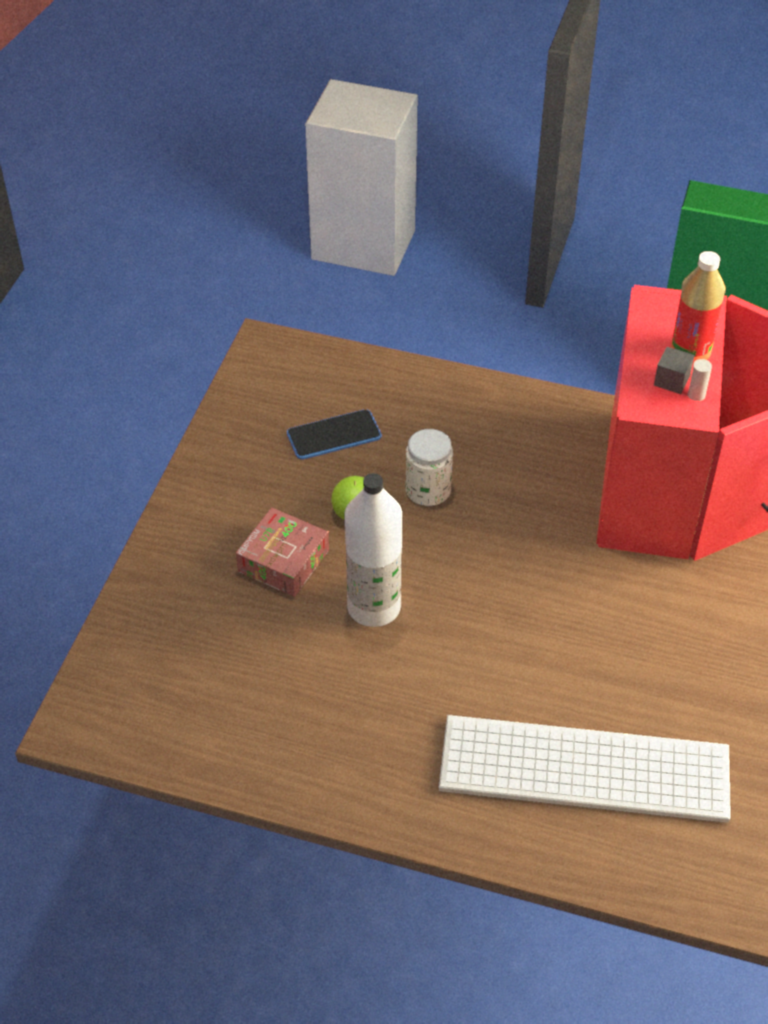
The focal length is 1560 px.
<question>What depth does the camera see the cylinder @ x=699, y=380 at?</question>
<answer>Seen from the camera, the cylinder @ x=699, y=380 lies at a depth of 2.42m.</answer>
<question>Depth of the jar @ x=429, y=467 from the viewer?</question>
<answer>The distance between the lens and the jar @ x=429, y=467 is 2.65m.</answer>
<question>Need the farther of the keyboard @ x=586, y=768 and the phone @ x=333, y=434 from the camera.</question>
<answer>From the camera's viewpoint, the farther of the keyboard @ x=586, y=768 and the phone @ x=333, y=434 is the phone.</answer>
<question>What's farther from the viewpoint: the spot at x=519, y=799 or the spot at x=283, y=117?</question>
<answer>Checking the spot at x=519, y=799 against the spot at x=283, y=117, the farther from the camera turns out to be the spot at x=283, y=117.</answer>
